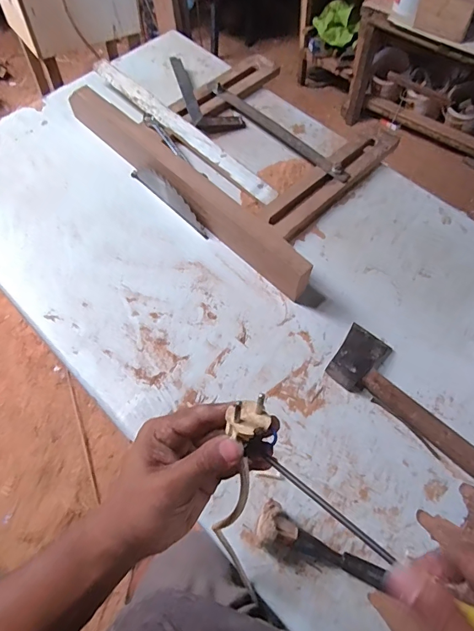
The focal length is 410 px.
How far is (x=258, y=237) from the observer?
64.5 cm

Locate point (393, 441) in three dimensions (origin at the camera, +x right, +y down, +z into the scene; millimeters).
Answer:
(237, 192, 627)

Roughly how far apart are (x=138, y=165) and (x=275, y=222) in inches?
11.41

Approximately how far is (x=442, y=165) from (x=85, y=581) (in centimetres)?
214.5

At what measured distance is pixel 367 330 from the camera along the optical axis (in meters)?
0.707

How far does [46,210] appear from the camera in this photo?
801 mm

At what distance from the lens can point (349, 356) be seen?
0.660 metres

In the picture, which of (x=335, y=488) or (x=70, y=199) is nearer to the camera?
(x=335, y=488)

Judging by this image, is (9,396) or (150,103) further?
(9,396)

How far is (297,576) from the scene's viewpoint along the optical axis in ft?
1.791

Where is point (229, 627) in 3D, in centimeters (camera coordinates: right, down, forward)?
(-0.8, 32.8, 43.4)

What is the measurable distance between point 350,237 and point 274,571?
57.0 cm

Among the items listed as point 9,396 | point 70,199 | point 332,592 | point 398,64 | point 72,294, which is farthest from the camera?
point 398,64

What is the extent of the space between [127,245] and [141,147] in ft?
0.624

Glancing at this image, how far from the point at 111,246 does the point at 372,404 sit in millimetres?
536

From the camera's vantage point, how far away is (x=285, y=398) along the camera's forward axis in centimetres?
65.5

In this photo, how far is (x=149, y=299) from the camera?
733 mm

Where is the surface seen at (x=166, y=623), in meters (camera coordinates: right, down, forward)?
(-0.078, 0.340, 0.458)

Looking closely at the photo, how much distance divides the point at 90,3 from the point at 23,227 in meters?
1.305

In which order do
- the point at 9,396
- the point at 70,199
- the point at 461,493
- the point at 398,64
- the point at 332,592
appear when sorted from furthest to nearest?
the point at 398,64 > the point at 9,396 > the point at 70,199 > the point at 461,493 > the point at 332,592

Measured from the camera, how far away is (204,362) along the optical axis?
26.74 inches

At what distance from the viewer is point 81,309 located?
0.718m

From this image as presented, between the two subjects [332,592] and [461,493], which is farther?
[461,493]
